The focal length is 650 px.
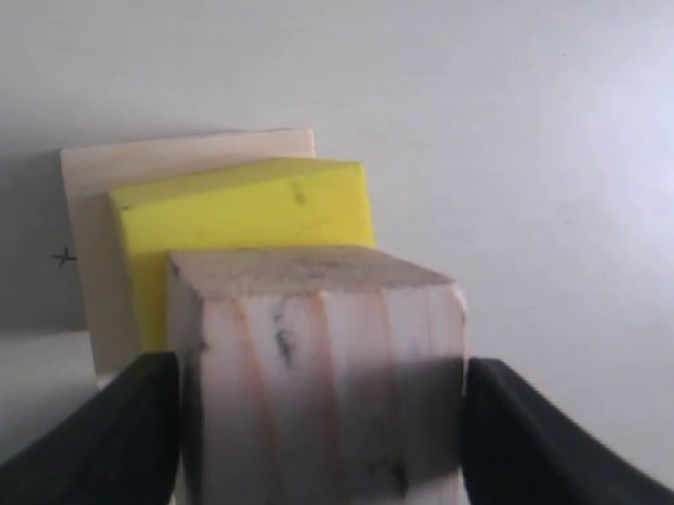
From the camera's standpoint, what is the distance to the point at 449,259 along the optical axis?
0.343m

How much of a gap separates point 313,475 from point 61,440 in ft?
0.135

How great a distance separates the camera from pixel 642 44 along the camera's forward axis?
36.8 centimetres

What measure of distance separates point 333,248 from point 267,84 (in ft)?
0.520

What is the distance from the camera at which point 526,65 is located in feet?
1.119

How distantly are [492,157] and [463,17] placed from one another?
0.072 metres

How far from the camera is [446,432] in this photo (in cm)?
11.6

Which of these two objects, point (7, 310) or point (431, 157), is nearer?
point (7, 310)

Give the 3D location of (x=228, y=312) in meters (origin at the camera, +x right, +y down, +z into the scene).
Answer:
(-0.017, 0.009, 0.101)

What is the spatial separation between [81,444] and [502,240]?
0.297 metres

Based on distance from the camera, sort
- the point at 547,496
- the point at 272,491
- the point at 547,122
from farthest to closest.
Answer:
the point at 547,122
the point at 272,491
the point at 547,496

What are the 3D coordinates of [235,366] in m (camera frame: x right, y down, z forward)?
(-0.016, 0.018, 0.102)

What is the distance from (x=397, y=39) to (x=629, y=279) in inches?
7.98

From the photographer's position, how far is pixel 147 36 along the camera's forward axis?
0.878ft

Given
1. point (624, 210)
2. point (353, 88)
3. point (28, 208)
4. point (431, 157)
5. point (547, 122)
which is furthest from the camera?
point (624, 210)

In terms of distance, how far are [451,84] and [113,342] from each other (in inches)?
8.24

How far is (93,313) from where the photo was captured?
200 millimetres

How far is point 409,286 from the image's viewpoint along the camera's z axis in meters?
0.111

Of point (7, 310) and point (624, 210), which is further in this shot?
point (624, 210)

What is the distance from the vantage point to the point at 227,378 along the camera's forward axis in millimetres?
102

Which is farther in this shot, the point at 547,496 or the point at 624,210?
the point at 624,210

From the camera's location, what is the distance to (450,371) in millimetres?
115

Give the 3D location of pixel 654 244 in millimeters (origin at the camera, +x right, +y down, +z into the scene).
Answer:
(189, -5, 396)
